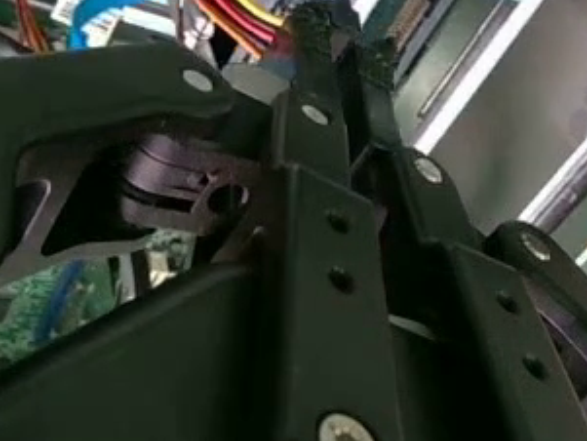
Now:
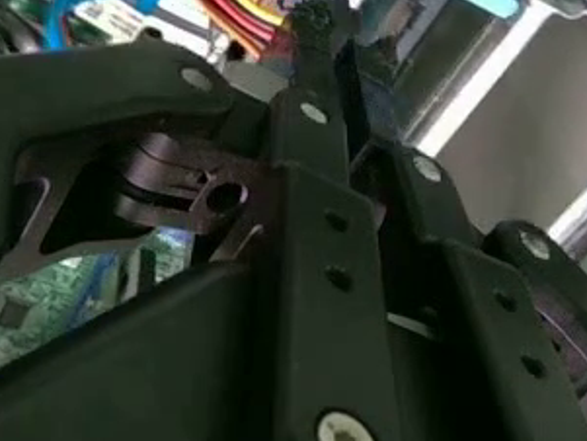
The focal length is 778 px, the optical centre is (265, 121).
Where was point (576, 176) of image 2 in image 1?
[559, 118]
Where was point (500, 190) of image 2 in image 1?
[481, 133]
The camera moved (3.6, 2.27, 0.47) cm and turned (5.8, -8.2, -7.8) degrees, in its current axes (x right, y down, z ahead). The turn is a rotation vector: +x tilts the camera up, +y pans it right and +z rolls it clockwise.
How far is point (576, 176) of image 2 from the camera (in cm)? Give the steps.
In image 1: (559, 118)
Lens distortion: small
Corrected for the turn = (559, 118) rotated by (-5.8, 8.2, 7.8) degrees = (689, 250)
Disparity in x = 689 - 576 = 113 px
Pixels from centre = 689 - 265 = 424 px
Depth = (focal length * move right - pixels from centre * move ahead) / disparity = (778 * 3.6 - 424 * 0.47) / 113 = (2800.8 - 199.28) / 113 = 2601.52 / 113 = 23.0 cm
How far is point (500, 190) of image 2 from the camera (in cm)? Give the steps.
In image 1: (481, 133)
Lens distortion: small
Corrected for the turn = (481, 133) rotated by (-5.8, 8.2, 7.8) degrees = (600, 254)
Disparity in x = 600 - 500 = 100 px
Pixels from centre = 600 - 265 = 335 px
Depth = (focal length * move right - pixels from centre * move ahead) / disparity = (778 * 3.6 - 335 * 0.47) / 100 = (2800.8 - 157.45) / 100 = 2643.35 / 100 = 26.4 cm
